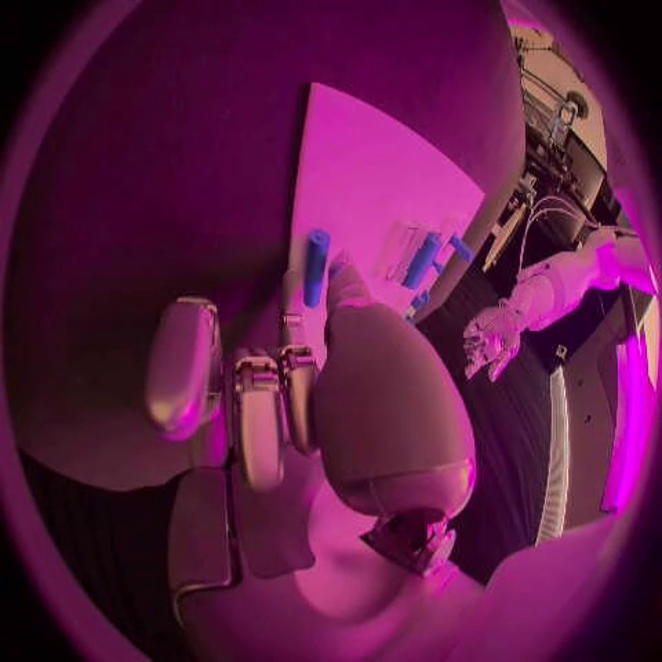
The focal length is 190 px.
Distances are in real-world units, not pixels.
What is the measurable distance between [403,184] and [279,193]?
0.370 ft

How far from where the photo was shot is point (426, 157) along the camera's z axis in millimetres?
129

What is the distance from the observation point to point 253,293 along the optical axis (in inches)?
5.06

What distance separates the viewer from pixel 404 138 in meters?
0.107

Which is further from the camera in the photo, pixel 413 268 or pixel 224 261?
pixel 413 268

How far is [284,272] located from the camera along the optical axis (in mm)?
132

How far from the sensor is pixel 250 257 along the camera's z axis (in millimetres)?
109

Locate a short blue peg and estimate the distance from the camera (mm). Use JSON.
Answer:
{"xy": [315, 266], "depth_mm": 125}

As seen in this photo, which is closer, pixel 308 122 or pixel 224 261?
pixel 308 122

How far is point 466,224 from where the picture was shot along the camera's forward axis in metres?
0.286

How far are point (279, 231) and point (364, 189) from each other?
6.8 centimetres

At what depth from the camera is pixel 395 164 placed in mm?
119

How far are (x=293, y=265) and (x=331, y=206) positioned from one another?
1.73 inches

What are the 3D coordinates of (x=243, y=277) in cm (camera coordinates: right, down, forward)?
(-5.6, -2.8, 11.6)

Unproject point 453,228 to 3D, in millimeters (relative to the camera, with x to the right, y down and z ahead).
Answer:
(214, -138, 254)

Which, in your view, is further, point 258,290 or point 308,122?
point 258,290

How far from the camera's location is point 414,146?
11.6 centimetres
